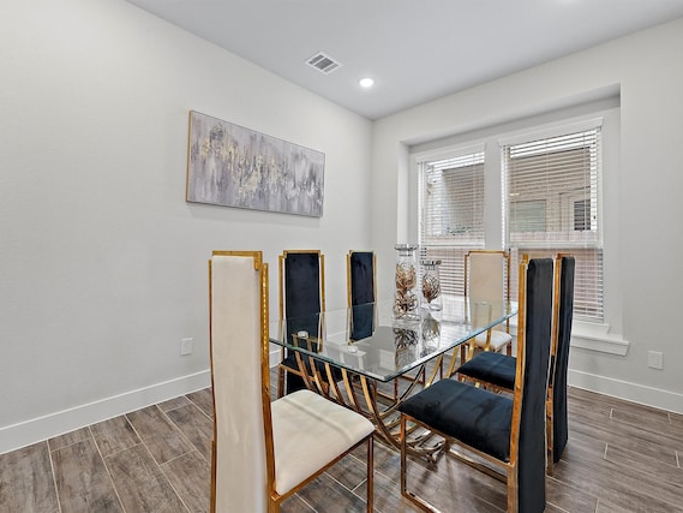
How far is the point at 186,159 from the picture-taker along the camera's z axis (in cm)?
258

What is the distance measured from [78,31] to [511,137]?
12.0 ft

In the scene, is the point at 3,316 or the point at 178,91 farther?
the point at 178,91

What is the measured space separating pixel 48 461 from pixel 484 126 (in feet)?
14.4

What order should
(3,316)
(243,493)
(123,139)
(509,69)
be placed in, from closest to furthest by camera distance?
(243,493)
(3,316)
(123,139)
(509,69)

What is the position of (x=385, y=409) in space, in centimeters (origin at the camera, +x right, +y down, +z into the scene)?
(32, 108, 228)

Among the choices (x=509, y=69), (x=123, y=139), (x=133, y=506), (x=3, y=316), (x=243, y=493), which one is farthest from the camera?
(x=509, y=69)

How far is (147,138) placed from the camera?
7.85ft

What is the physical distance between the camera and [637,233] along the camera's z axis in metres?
2.44

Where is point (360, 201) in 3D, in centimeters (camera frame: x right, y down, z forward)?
(25, -71, 414)

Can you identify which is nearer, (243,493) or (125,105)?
(243,493)

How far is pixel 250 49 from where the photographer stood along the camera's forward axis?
2.82 metres

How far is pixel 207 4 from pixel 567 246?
357cm

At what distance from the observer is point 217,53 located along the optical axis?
277 cm

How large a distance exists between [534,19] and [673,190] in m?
1.61

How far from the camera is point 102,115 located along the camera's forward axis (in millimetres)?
2199

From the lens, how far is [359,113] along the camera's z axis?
13.3 ft

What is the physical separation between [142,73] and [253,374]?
249cm

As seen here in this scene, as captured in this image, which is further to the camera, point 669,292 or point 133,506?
point 669,292

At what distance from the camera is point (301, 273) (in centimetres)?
244

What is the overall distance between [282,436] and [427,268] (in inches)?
51.9

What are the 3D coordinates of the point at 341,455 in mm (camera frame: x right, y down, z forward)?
(1, 728, 1175)

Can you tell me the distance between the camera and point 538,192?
3120mm
